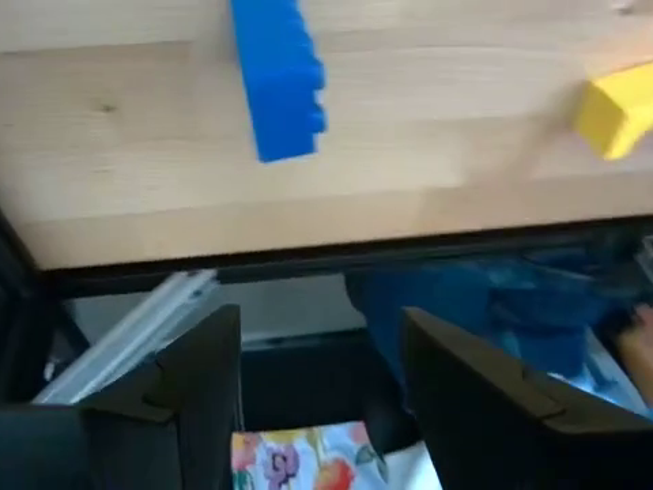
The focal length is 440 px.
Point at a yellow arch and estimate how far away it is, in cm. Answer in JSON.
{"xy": [631, 101], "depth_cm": 20.0}
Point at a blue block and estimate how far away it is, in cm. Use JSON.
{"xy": [278, 75], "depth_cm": 12.9}
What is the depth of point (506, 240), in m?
0.302
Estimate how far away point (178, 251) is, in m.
0.284
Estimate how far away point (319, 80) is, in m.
0.131
